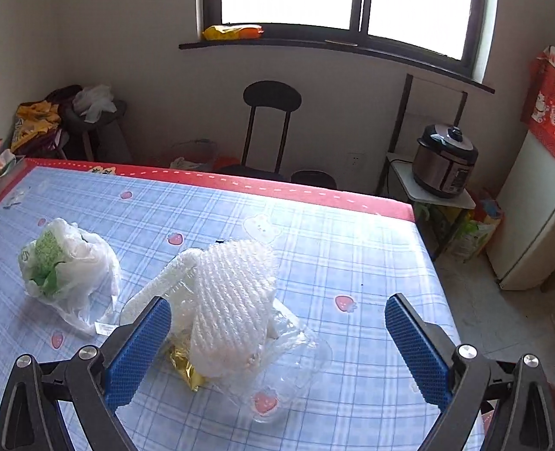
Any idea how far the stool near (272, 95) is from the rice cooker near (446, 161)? about 74.6 cm
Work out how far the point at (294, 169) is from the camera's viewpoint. about 142.1 cm
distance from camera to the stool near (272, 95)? about 96.2 cm
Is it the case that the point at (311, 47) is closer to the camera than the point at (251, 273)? no
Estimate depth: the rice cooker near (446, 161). about 88.3 cm
